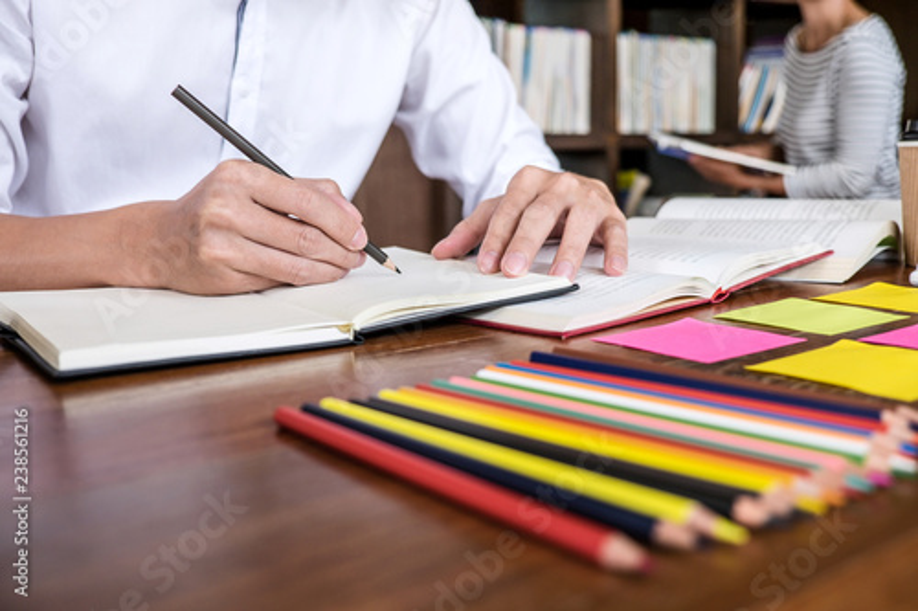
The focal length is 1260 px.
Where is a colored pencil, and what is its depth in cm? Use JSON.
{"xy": [615, 444], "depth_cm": 39.3}
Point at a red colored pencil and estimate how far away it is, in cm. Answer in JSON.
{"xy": [476, 492], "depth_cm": 37.5}
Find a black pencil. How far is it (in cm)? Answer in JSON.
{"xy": [599, 465], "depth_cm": 38.0}
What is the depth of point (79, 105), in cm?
83.8
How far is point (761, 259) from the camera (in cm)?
73.2
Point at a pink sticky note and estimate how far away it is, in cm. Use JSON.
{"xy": [700, 340], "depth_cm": 57.3}
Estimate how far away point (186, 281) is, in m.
0.639
